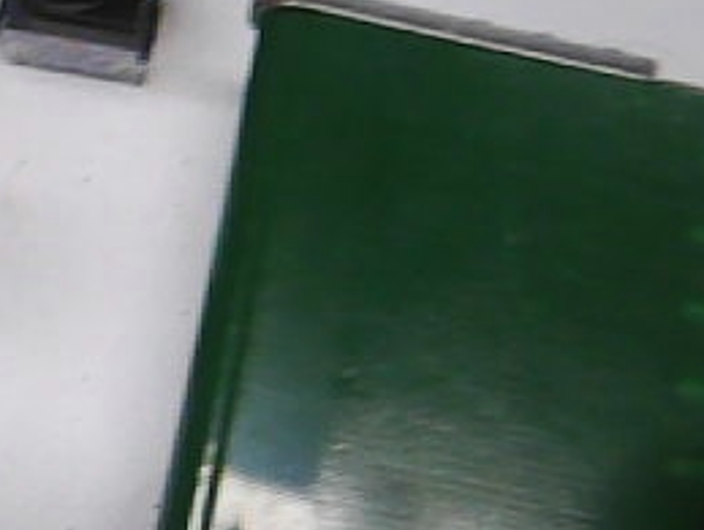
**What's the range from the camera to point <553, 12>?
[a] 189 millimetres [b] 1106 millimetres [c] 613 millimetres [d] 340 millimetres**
[d]

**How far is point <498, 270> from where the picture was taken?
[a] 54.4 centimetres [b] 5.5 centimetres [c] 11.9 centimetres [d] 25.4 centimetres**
[d]

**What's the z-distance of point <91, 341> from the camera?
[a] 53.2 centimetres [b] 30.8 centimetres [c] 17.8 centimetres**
[b]

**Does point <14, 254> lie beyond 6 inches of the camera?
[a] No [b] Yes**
[b]

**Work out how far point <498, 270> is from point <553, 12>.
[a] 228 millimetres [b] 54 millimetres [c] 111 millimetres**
[c]

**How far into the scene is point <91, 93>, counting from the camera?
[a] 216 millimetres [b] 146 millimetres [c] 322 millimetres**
[c]

